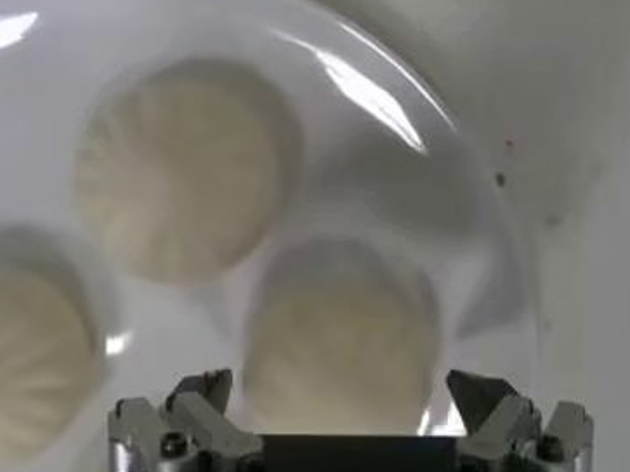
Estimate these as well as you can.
Operator: what depth is point (459, 308) at
Give it in inches. Round it.
Robot: About 10 inches.
Operator: what depth is point (537, 139) at
Give it in inches. Round it.
Robot: About 10 inches.
Operator: what depth is point (408, 129) at
Give it in inches. Round it.
Robot: About 9 inches.
